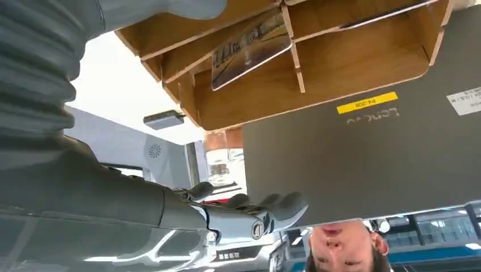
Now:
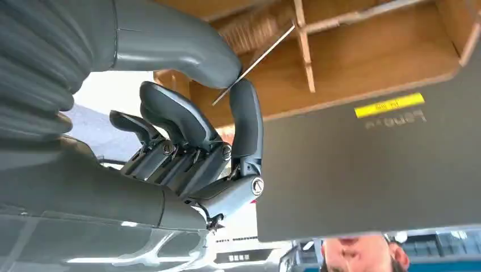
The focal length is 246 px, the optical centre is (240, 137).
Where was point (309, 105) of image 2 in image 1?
[301, 105]
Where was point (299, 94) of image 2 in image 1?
[292, 96]
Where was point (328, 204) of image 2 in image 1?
[319, 196]
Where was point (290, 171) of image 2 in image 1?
[282, 167]
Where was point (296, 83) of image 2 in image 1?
[289, 85]
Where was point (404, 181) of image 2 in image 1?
[385, 170]
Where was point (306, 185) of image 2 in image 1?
[297, 179]
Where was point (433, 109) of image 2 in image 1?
[406, 105]
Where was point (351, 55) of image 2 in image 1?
[336, 60]
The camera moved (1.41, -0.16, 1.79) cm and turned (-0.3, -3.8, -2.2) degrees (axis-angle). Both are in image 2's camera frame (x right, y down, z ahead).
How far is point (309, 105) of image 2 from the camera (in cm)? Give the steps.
Same point in image 1: (301, 105)
Lens distortion: small
Corrected for the turn = (301, 105) rotated by (0.3, 3.8, 2.2) degrees = (320, 106)
Parallax in x = 320 − 309 = 11 px
Pixels from centre = 320 − 240 = 80 px
Depth = (focal length × move right − pixels from centre × move ahead) ÷ parallax = (246 × 1.41 − 80 × 1.79) ÷ 11 = (346.86 − 143.2) ÷ 11 = 203.66 ÷ 11 = 18.5 cm
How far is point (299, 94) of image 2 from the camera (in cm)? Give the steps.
Same point in image 1: (292, 96)
Lens distortion: small
Corrected for the turn = (292, 96) rotated by (0.3, 3.8, 2.2) degrees = (311, 96)
Parallax in x = 311 − 299 = 12 px
Pixels from centre = 311 − 240 = 71 px
Depth = (focal length × move right − pixels from centre × move ahead) ÷ parallax = (246 × 1.41 − 71 × 1.79) ÷ 12 = (346.86 − 127.09) ÷ 12 = 219.77 ÷ 12 = 18.3 cm
